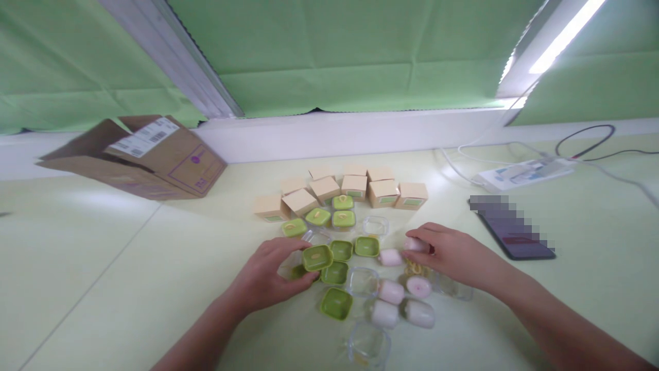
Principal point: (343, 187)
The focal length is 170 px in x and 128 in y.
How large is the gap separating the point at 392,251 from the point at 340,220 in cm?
11.4

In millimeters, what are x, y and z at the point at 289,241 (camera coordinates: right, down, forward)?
(-81, 107, 251)

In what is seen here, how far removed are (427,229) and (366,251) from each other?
0.123 metres

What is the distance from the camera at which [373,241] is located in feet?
1.069

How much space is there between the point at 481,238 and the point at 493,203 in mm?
101

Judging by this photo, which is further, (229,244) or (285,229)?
(229,244)

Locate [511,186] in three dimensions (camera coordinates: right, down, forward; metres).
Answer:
(0.376, -0.005, 0.376)

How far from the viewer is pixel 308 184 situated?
1.186 feet

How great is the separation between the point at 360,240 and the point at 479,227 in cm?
24.2

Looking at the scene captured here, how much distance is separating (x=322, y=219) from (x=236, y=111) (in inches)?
18.45

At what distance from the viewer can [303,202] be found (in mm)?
330

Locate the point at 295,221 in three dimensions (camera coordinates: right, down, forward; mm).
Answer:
(-91, 83, 316)

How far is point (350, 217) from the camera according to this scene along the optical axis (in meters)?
0.324

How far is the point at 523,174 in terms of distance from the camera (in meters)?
0.374

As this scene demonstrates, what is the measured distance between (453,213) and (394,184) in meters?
0.158

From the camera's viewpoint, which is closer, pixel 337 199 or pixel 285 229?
pixel 285 229

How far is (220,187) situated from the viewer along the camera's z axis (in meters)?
0.454

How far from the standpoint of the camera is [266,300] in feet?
0.695

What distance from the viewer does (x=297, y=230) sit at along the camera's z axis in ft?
1.023

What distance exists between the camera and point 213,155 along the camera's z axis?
0.468 m
